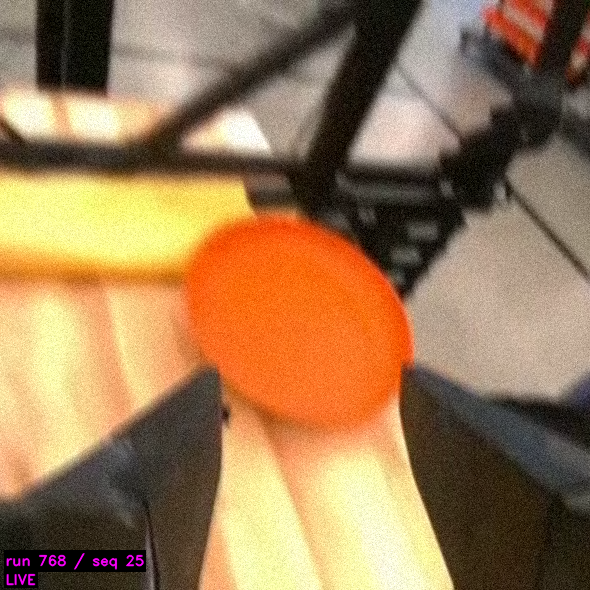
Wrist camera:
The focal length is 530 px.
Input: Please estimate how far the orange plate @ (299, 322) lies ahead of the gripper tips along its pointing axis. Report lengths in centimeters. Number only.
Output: 30.5
